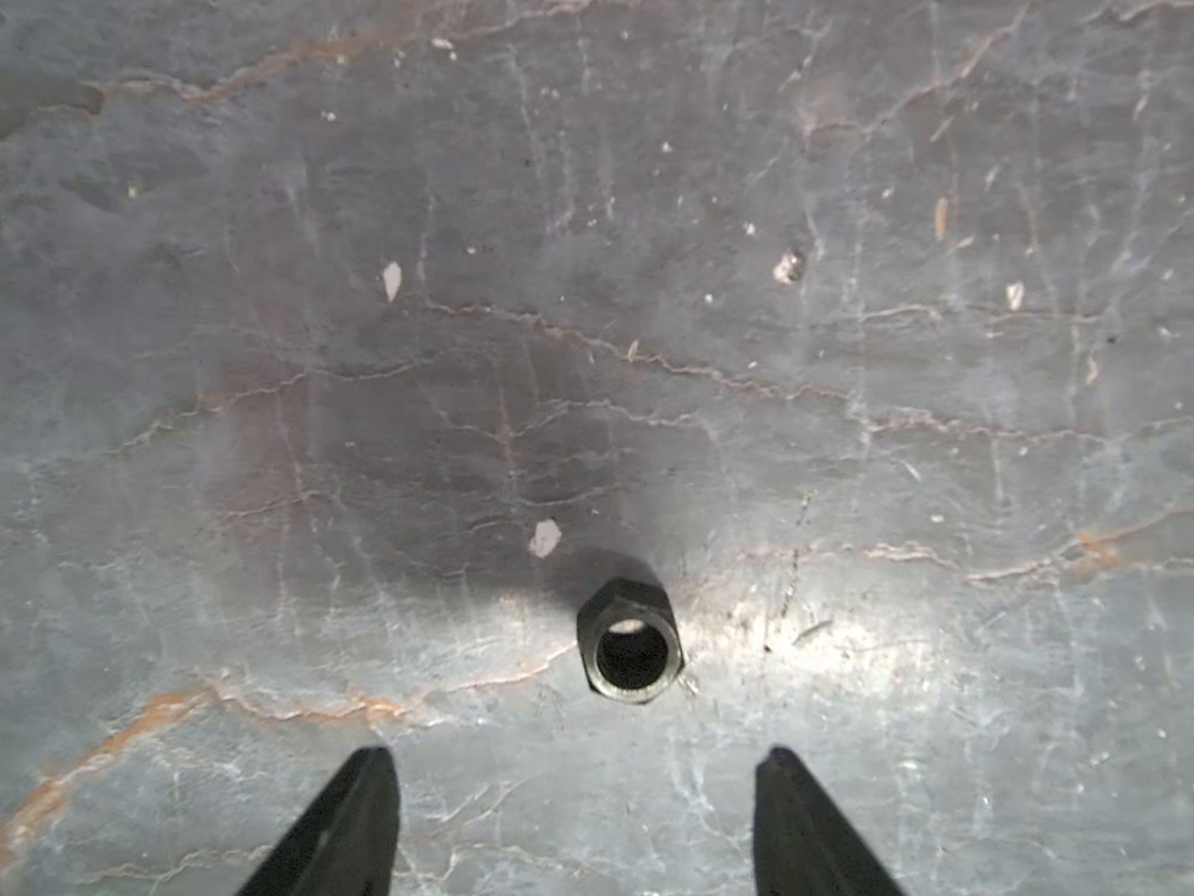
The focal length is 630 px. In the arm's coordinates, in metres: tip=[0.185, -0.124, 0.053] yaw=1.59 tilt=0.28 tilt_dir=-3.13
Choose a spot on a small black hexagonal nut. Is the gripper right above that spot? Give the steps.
Small black hexagonal nut: at (628, 645)
Where the gripper would land: (561, 628)
Error right in the image ≈ 0.015 m
Error up in the image ≈ 0.000 m
Image right, in the arm's axes = (cos(yaw), sin(yaw)) = (cos(1.59), sin(1.59)) = (-0.019, 1.000)
Image up, in the arm's axes = (-sin(yaw), cos(yaw)) = (-1.000, -0.019)
Move = error right × image right + error up × image up = 0.015 × (-0.019, 1.000) + 0.000 × (-1.000, -0.019) = (0.000, 0.015) m
New position = tip + move = (0.185, -0.124) + (0.000, 0.015) = (0.185, -0.109) m
Distance to move = √(0.000² + 0.015²) = 0.015 m
Lined up (within 0.02 m)? 0.015 < 0.02, so yes
